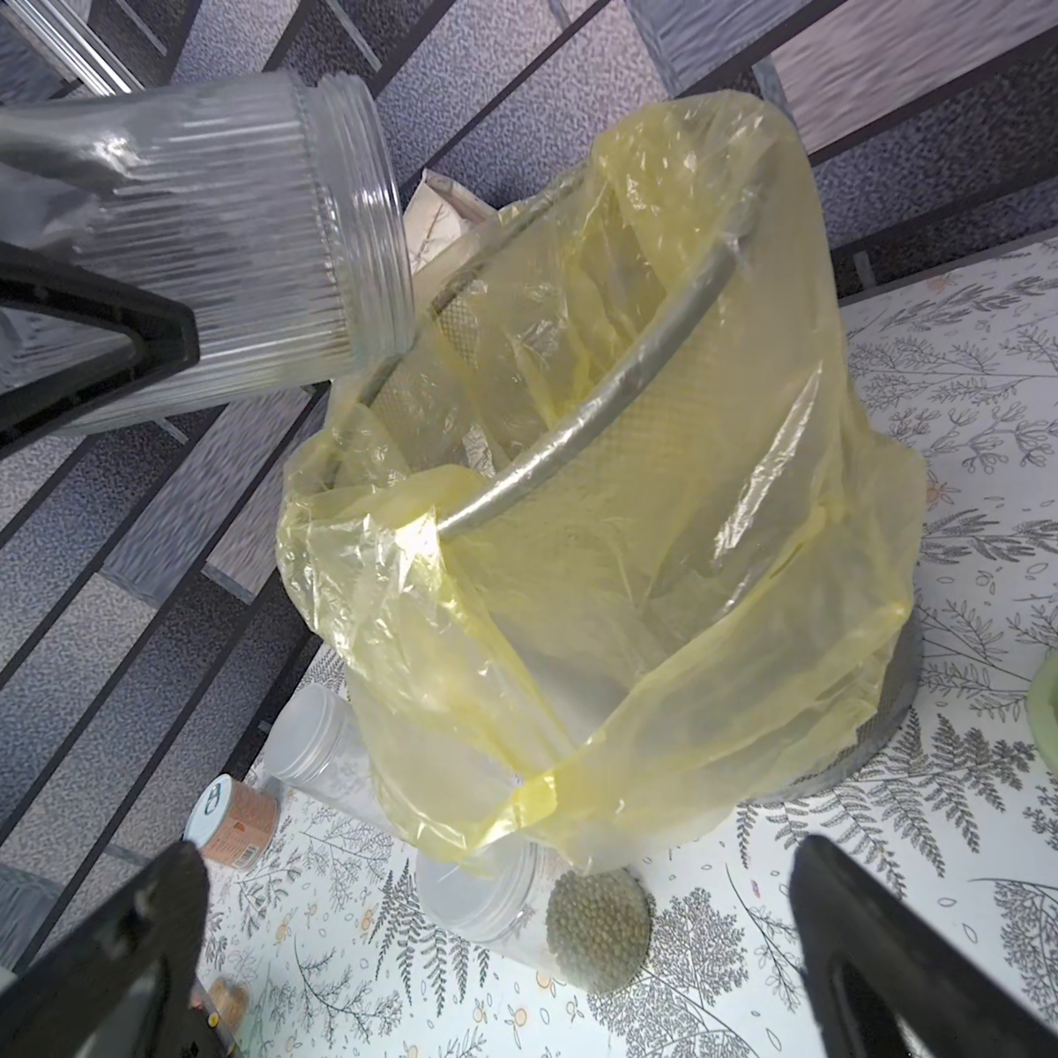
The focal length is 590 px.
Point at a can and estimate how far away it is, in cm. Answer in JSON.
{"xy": [236, 816], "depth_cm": 61.4}
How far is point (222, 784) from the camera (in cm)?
64.1
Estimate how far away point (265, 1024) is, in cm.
48.2
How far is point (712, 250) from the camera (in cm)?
16.3
